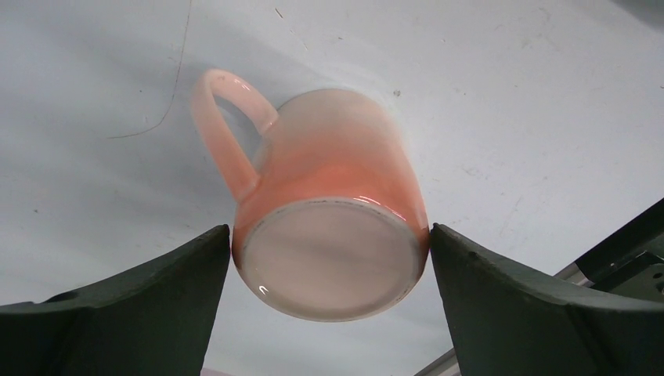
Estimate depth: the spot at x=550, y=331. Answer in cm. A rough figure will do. 7 centimetres
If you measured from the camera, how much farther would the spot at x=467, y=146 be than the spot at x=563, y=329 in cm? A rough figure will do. 14 centimetres
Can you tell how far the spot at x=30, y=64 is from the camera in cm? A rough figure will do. 18 centimetres
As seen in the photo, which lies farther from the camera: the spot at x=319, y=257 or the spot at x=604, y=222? The spot at x=604, y=222
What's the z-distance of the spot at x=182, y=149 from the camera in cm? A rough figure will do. 20 centimetres
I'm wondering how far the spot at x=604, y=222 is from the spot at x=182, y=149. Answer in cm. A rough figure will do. 29 centimetres
